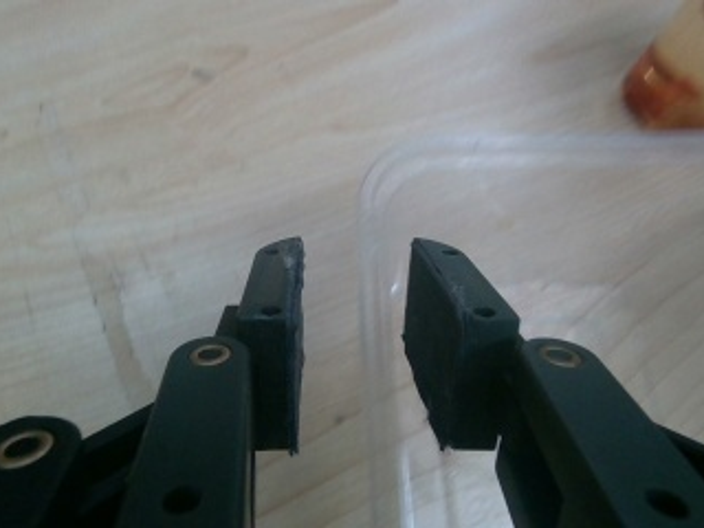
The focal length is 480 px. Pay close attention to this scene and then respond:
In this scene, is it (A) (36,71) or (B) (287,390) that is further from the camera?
(A) (36,71)

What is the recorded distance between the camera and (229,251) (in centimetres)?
16.5

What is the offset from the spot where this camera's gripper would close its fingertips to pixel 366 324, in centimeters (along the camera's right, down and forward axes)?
(0.4, 1.3, 4.6)

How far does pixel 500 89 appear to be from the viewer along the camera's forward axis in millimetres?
198

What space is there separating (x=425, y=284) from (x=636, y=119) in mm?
152

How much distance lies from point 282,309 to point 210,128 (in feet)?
0.410

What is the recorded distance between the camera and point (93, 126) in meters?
0.178

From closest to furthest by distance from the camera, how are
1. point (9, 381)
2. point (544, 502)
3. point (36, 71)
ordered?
point (544, 502) < point (9, 381) < point (36, 71)

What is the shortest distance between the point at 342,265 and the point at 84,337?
9.0cm

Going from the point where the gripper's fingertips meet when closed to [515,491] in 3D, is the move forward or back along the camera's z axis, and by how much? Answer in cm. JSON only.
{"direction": "back", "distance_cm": 4.0}

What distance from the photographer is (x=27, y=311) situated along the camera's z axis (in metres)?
0.152

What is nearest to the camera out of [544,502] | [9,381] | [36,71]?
[544,502]

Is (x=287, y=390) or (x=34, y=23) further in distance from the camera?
(x=34, y=23)

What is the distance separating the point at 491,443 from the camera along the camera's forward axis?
84 millimetres

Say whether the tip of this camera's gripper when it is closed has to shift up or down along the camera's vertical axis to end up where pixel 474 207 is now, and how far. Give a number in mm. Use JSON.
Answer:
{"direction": "up", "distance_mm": 28}

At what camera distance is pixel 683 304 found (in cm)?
17.3

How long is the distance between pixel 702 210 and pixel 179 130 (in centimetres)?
19.8

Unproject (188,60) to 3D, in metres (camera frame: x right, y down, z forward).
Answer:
(-0.068, -0.084, 0.192)

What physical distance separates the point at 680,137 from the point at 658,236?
0.046 m

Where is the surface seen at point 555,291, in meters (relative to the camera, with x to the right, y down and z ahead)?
(0.070, 0.009, 0.170)

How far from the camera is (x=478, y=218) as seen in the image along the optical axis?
6.99 inches

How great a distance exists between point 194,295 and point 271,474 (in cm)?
6.2

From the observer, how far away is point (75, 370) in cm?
14.7

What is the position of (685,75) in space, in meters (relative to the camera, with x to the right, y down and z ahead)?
(0.113, -0.064, 0.172)

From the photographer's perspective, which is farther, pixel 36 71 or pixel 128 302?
pixel 36 71

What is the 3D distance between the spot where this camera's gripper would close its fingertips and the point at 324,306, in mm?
49

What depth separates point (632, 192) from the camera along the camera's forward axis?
0.611 ft
